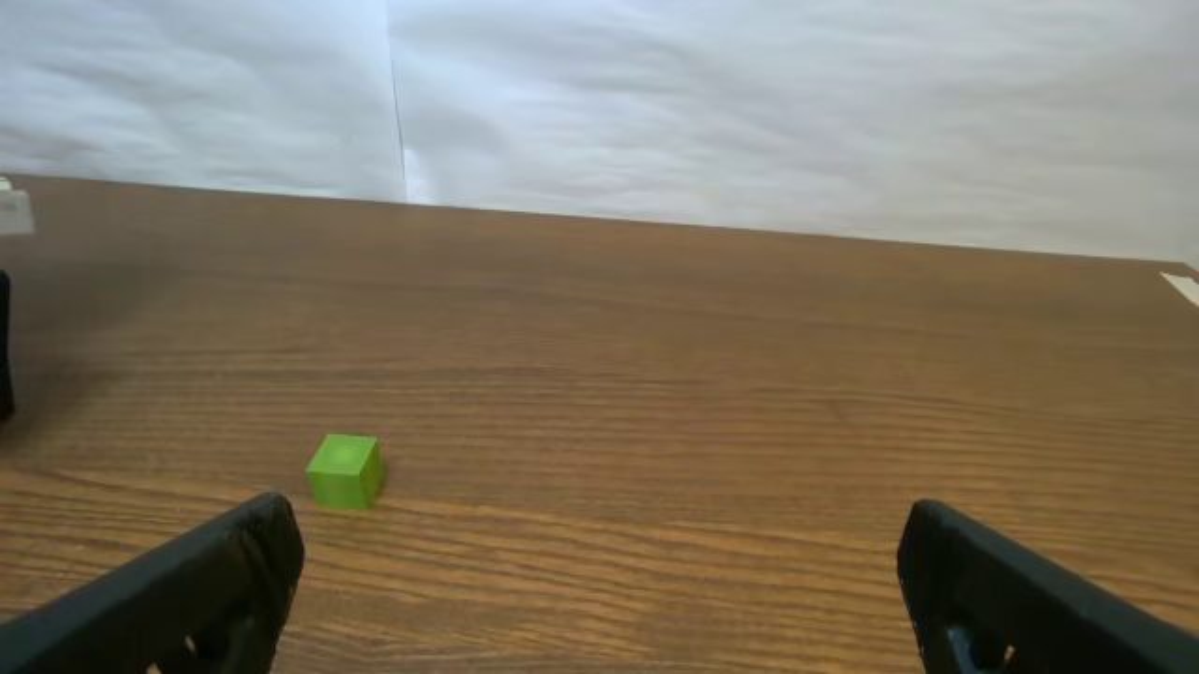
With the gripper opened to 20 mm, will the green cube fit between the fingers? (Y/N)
N
